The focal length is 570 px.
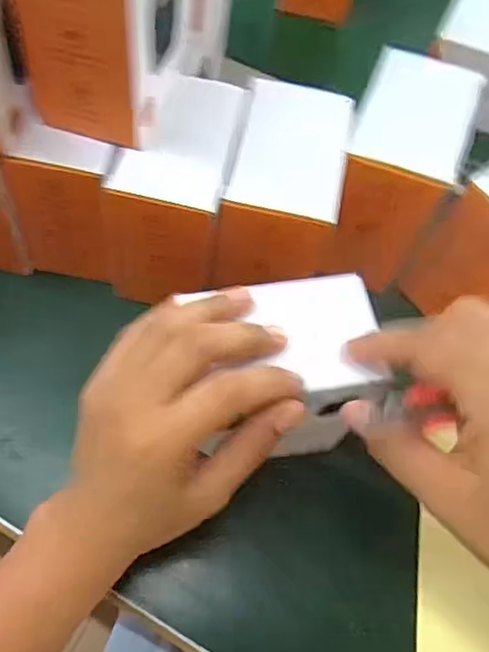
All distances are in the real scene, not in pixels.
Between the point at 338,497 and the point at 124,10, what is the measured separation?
291 millimetres

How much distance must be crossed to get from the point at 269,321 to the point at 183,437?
0.081 m

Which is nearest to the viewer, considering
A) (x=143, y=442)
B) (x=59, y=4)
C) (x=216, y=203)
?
(x=143, y=442)

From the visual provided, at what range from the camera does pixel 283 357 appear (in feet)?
0.944

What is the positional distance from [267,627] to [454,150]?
0.999ft

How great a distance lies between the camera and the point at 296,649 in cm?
33.5

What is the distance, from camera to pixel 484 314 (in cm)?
25.9

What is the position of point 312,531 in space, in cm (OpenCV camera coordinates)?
(4.2, 13.3, 36.3)

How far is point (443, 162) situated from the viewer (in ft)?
1.173

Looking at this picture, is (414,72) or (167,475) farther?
(414,72)

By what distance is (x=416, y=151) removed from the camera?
36.3cm

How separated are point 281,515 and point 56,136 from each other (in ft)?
0.891

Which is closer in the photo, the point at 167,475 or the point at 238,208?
the point at 167,475

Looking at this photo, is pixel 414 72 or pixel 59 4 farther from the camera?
pixel 414 72

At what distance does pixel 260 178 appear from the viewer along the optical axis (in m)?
0.341

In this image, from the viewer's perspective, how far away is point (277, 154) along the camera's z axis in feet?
1.155

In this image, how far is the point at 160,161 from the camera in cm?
33.5

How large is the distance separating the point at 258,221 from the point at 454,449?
0.168m

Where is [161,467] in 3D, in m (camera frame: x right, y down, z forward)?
(-0.038, 0.064, 0.246)

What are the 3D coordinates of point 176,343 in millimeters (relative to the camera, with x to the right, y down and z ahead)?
(-32, 9, 256)

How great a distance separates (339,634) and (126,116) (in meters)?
0.321

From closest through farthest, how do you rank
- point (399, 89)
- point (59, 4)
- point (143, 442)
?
point (143, 442)
point (59, 4)
point (399, 89)

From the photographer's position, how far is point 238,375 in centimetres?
25.5
